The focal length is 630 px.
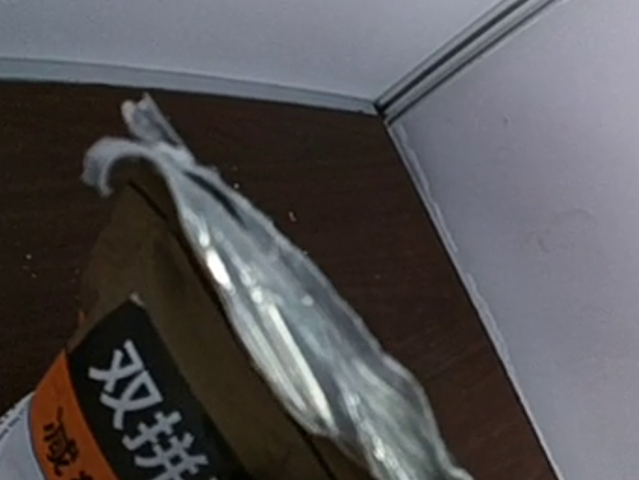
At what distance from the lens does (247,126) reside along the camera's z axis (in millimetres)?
583

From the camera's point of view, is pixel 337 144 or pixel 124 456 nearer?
pixel 124 456

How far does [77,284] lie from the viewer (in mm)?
388

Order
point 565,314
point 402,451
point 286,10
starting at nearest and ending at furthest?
point 402,451
point 286,10
point 565,314

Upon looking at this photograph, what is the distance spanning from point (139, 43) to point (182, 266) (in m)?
0.46

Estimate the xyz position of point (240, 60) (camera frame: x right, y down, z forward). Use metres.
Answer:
(-0.080, -0.173, 0.596)

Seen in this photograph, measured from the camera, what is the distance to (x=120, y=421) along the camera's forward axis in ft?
0.33

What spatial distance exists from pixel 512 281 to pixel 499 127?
183 millimetres

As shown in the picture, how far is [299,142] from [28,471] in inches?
20.91

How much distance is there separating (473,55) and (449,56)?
0.03 metres

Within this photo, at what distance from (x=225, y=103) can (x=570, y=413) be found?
50.9 cm

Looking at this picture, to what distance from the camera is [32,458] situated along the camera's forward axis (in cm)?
11.4

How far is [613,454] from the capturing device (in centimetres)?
63.3

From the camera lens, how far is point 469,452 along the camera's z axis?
55.1 cm

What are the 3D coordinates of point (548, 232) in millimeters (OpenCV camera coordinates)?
(258, -11, 680)

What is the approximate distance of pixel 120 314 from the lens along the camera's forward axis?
0.11 m

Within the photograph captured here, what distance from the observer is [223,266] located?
8.7cm

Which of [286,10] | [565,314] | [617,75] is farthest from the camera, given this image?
[565,314]

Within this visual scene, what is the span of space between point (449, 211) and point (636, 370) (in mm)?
295

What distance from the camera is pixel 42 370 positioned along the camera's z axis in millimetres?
343

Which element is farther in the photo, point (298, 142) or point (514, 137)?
point (514, 137)

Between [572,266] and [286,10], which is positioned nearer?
[286,10]

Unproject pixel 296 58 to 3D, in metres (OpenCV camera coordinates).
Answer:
(-0.028, -0.186, 0.634)
